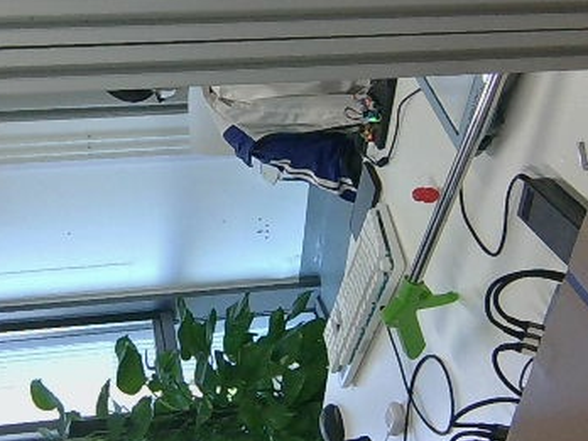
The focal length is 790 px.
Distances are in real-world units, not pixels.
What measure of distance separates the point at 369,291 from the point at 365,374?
0.715 feet

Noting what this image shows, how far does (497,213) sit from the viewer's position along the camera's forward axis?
0.976 m

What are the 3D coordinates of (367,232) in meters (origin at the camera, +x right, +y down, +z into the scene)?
(0.123, 0.020, 1.354)

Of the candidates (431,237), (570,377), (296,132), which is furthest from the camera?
(296,132)

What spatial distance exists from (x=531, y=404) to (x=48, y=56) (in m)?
0.570

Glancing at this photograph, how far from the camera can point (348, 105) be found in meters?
1.595

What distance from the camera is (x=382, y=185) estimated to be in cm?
133.3

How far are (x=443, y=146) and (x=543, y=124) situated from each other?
227 millimetres

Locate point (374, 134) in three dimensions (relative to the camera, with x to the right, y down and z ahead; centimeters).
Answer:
(13.1, -14.3, 131.6)

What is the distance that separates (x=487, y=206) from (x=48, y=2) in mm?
680

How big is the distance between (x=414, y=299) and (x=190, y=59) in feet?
2.078

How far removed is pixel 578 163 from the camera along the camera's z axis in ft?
2.666

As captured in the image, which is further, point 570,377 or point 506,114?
point 506,114

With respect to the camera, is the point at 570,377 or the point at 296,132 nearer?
the point at 570,377

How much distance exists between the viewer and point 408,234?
4.061 ft

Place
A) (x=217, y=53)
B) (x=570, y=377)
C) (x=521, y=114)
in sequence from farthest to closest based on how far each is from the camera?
(x=521, y=114)
(x=570, y=377)
(x=217, y=53)

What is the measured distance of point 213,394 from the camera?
308.6 centimetres

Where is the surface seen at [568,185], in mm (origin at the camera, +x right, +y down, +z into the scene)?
(277, -36, 832)

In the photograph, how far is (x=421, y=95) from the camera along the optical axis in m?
1.155

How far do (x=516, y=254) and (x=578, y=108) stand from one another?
0.200 metres

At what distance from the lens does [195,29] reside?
47.2cm

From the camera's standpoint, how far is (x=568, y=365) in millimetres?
723

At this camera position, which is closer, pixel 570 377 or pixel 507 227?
pixel 570 377
